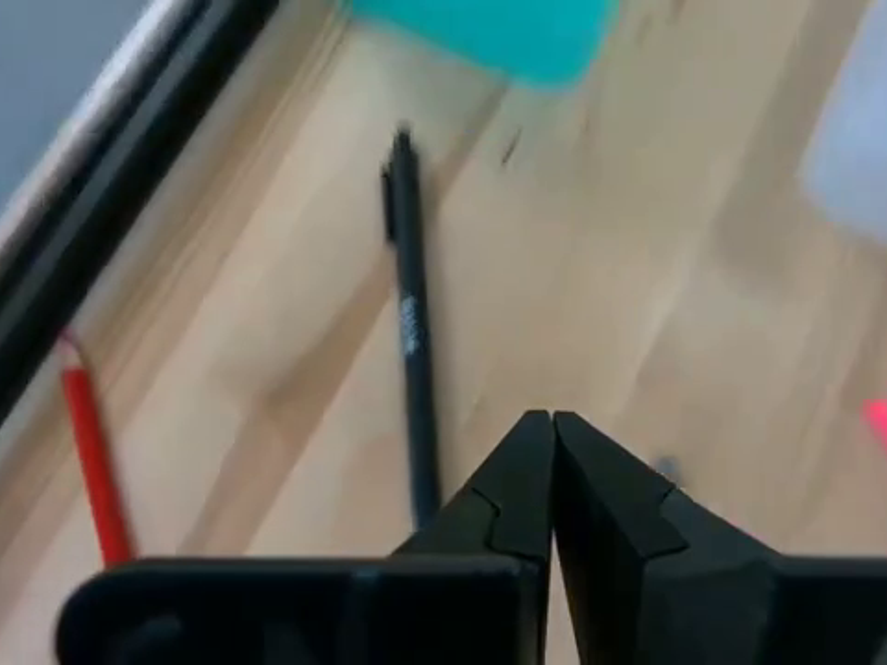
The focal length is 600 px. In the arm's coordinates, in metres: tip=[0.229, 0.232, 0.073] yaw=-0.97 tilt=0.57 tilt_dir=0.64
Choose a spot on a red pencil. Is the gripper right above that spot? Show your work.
Red pencil: pixel (76, 377)
Going straight down, the gripper lands at: (545, 455)
Offset right in the image ≈ -0.158 m
Offset up in the image ≈ 0.027 m
Image right, in the arm's axes = (cos(yaw), sin(yaw)) = (cos(-0.97), sin(-0.97)) = (0.565, -0.825)
Image up, in the arm's axes = (-sin(yaw), cos(yaw)) = (0.825, 0.565)
Move = offset right * image right + offset up * image up = -0.158 * (0.565, -0.825) + 0.027 * (0.825, 0.565) = (-0.067, 0.146) m
Target = tip + move = (0.229, 0.232) + (-0.067, 0.146) = (0.162, 0.378) m
Length of the move = sqrt((-0.067)^2 + 0.146^2) = 0.161 m
Lined up (within 0.02 m)? 0.161 >= 0.02, so no
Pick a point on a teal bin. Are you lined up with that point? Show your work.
Teal bin: pixel (531, 37)
Going straight down, the gripper lands at: (545, 455)
Offset right in the image ≈ -0.002 m
Offset up in the image ≈ 0.154 m
Image right, in the arm's axes = (cos(yaw), sin(yaw)) = (cos(-0.97), sin(-0.97)) = (0.565, -0.825)
Image up, in the arm's axes = (-sin(yaw), cos(yaw)) = (0.825, 0.565)
Move = offset right * image right + offset up * image up = -0.002 * (0.565, -0.825) + 0.154 * (0.825, 0.565) = (0.126, 0.089) m
Target = tip + move = (0.229, 0.232) + (0.126, 0.089) = (0.355, 0.321) m
Length of the move = sqrt(0.126^2 + 0.089^2) = 0.154 m
Lined up (within 0.02 m)? 0.154 >= 0.02, so no
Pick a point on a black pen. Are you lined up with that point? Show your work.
Black pen: pixel (400, 174)
Going straight down, the gripper lands at: (545, 455)
Offset right in the image ≈ -0.049 m
Offset up in the image ≈ 0.099 m
Image right, in the arm's axes = (cos(yaw), sin(yaw)) = (cos(-0.97), sin(-0.97)) = (0.565, -0.825)
Image up, in the arm's axes = (-sin(yaw), cos(yaw)) = (0.825, 0.565)
Move = offset right * image right + offset up * image up = -0.049 * (0.565, -0.825) + 0.099 * (0.825, 0.565) = (0.054, 0.096) m
Target = tip + move = (0.229, 0.232) + (0.054, 0.096) = (0.283, 0.328) m
Length of the move = sqrt(0.054^2 + 0.096^2) = 0.110 m
Lined up (within 0.02 m)? 0.110 >= 0.02, so no
